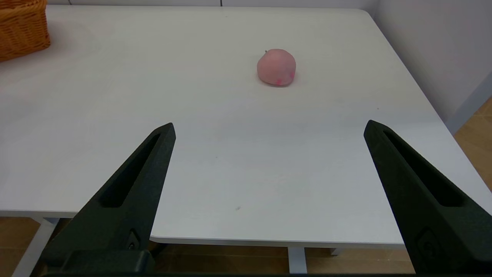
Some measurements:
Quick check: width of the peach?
About 6.4 centimeters.
